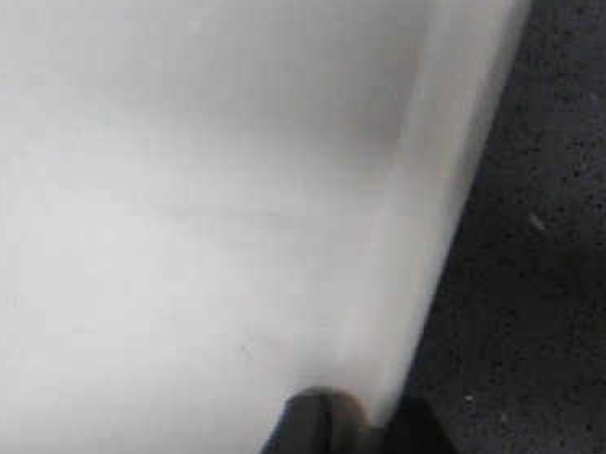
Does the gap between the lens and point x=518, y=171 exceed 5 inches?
yes

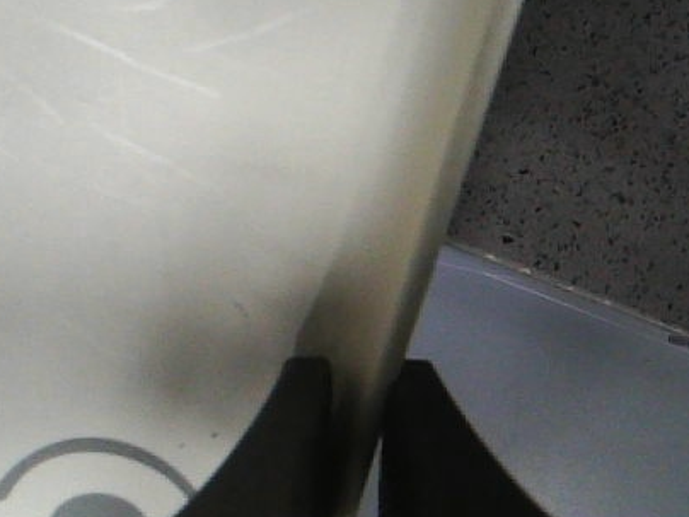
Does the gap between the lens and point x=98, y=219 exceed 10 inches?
no

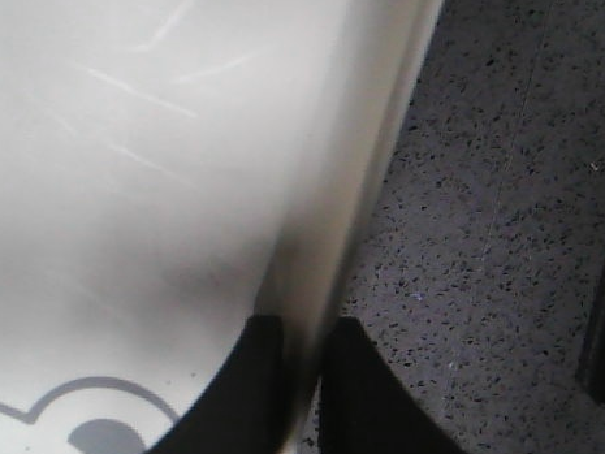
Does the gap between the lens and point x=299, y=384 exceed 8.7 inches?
no

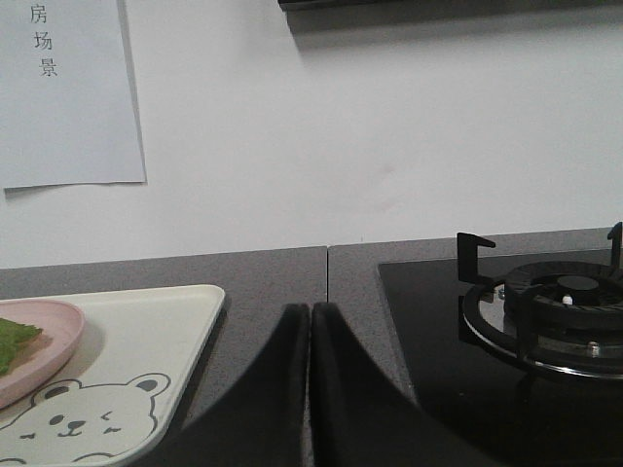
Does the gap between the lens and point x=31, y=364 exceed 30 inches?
no

